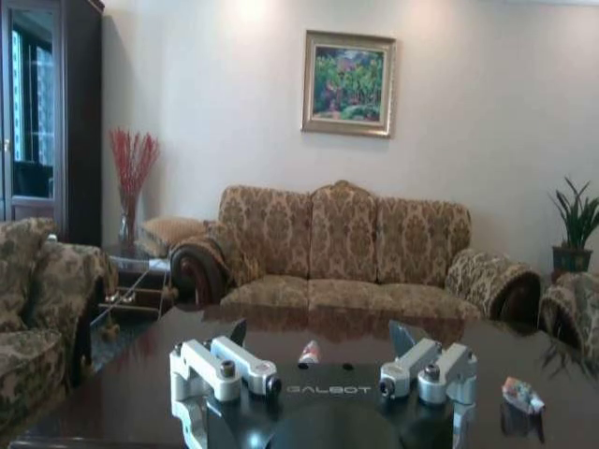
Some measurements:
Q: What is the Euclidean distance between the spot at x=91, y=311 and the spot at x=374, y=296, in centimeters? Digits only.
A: 156.4
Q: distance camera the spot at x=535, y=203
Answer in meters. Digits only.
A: 2.785
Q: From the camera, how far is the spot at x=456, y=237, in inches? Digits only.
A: 97.0
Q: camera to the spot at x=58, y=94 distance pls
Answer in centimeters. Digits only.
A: 233.7
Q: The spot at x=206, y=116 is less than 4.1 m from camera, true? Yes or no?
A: yes
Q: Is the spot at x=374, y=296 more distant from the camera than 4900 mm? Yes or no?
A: no
